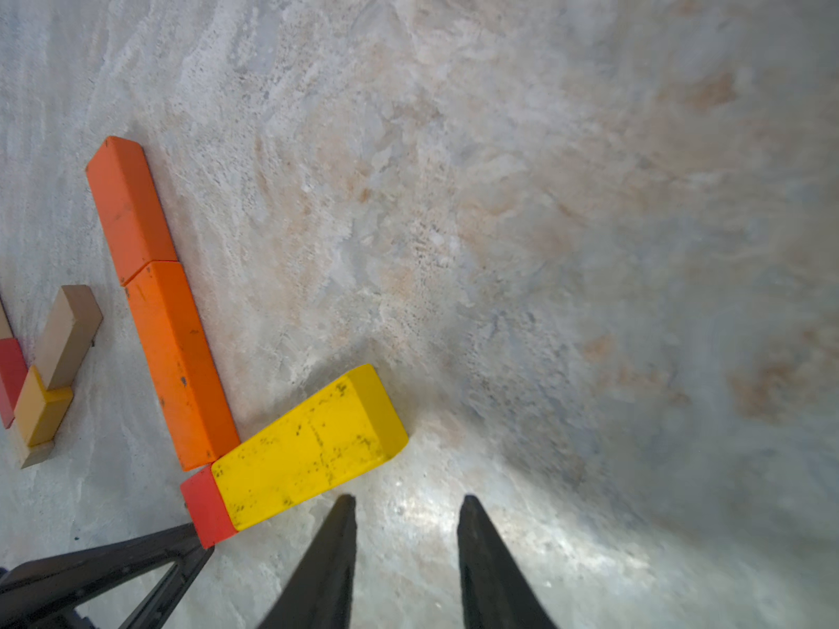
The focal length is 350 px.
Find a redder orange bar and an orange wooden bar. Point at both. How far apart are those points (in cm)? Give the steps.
Redder orange bar: pixel (131, 206), depth ≈ 16.3 cm
Orange wooden bar: pixel (181, 365), depth ≈ 15.7 cm
Difference across the image ≈ 7.2 cm
Depth difference = 16.3 - 15.7 = 0.6 cm
Total distance = √(difference across the image² + depth difference²) = √(7.2² + 0.6²) = 7.2 cm
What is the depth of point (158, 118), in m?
0.17
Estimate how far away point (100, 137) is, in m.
0.20
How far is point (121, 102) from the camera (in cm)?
18.3
